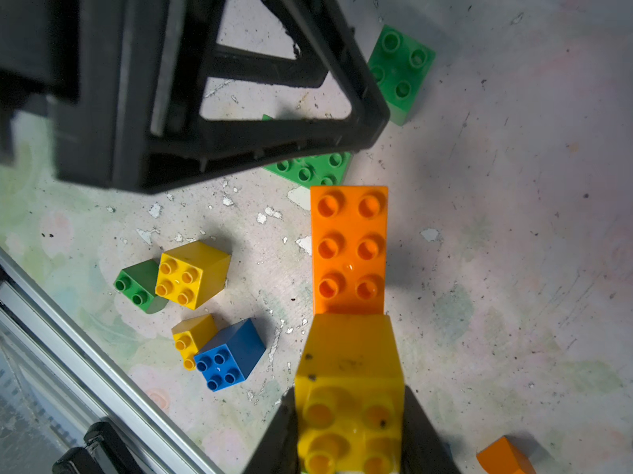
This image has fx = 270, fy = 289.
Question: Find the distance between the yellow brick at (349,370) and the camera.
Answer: 7.6 centimetres

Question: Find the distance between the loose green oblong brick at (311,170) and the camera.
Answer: 18.6 centimetres

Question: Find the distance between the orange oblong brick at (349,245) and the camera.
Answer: 10.7 centimetres

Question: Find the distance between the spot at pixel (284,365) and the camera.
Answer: 24.3 centimetres

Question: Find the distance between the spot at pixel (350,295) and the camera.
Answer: 10.9 centimetres

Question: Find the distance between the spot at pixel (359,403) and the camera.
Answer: 7.3 centimetres

